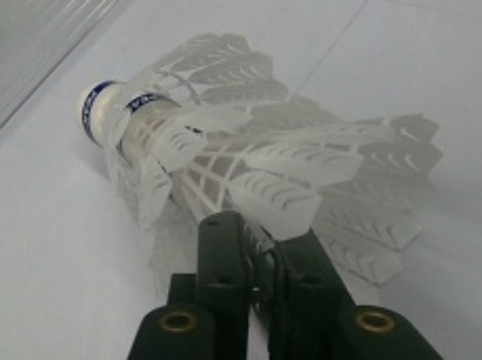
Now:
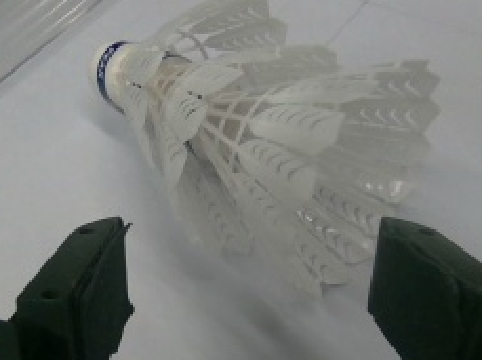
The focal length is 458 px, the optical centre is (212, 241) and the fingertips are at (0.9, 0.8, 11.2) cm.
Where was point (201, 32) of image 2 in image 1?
[182, 70]
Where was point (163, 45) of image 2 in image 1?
[146, 84]
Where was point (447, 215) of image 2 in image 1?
[467, 254]
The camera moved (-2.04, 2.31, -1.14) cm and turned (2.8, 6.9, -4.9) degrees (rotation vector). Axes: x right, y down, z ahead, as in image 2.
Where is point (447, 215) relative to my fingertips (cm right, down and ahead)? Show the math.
In image 1: (467, 254)
Lens distortion: small
With the camera's turn undone = (467, 254) rotated by (-2.8, -6.9, 4.9) degrees = (397, 293)
Shift in y = 293 - 215 = 78 px
Pixels from centre = 293 - 241 = 52 px
Depth = (focal length × move down - pixels from centre × move ahead) / shift = (458 × 2.31 - 52 × (-1.14)) / 78 = (1057.98 - (-59.28)) / 78 = 1117.26 / 78 = 14.3 cm
Right of the camera = (x - centre x) × depth / focal length = (447 - 212) × 14.3 / 458 = 7.3 cm
Down from the camera = (y - centre y) × depth / focal length = (215 - 241) × 14.3 / 458 = -0.8 cm
Offset = (right, down, depth) - fingertips = (7.3, -0.8, 14.3) - (0.9, 0.8, 11.2) = (6.4, -1.6, 3.1) cm
Between the fingers? no
